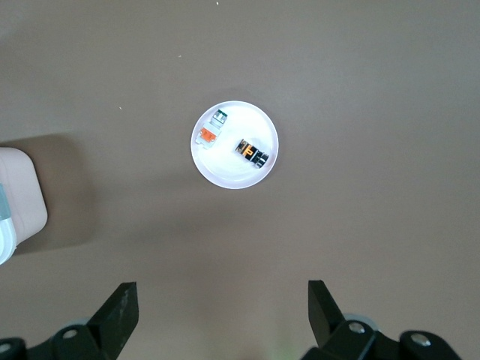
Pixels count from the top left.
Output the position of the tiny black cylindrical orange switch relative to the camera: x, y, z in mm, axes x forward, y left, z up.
[601, -17, 62]
